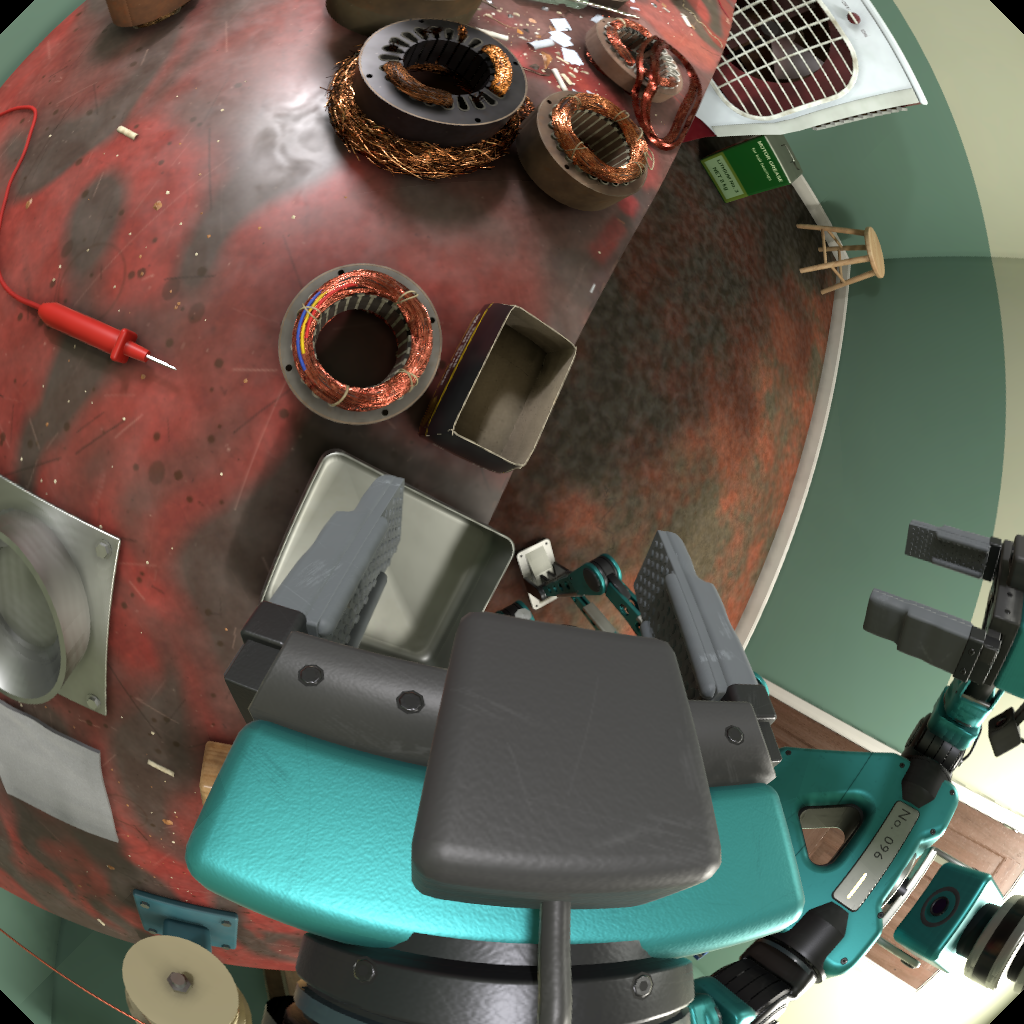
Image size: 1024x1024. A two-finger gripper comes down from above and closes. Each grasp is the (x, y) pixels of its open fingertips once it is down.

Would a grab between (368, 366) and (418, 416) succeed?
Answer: Yes

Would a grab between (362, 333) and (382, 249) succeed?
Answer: Yes

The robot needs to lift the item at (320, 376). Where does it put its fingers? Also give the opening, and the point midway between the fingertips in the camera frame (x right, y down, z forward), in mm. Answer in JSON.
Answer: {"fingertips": [[310, 271], [356, 323]], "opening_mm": 47, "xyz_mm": [-110, -133, 221]}

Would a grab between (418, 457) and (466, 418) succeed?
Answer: Yes

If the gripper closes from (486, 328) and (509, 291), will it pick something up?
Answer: No

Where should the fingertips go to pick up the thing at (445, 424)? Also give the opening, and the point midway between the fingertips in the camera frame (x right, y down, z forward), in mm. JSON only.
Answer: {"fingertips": [[461, 467], [475, 438]], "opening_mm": 23, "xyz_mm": [-30, -41, 292]}

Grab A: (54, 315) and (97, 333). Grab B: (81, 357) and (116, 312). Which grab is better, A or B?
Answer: B

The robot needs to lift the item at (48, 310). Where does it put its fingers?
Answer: [[93, 363], [115, 310]]

